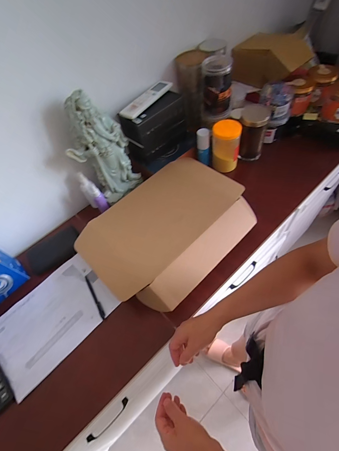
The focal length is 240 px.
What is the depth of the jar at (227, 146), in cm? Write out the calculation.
Edge pixels: (229, 118), (221, 173)
Actual span across the view ~ 17.7 cm
Span in the image = sqrt((229 - 221)**2 + (173 - 118)**2) = 56 px
Depth = focal length * actual span / span in the image = 240 * 17.7 / 56 = 75.9 cm
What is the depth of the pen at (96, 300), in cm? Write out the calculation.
Edge pixels: (86, 275), (104, 319)
Actual span across the view ~ 12.7 cm
Span in the image = sqrt((104 - 86)**2 + (319 - 275)**2) = 48 px
Depth = focal length * actual span / span in the image = 240 * 12.7 / 48 = 63.5 cm
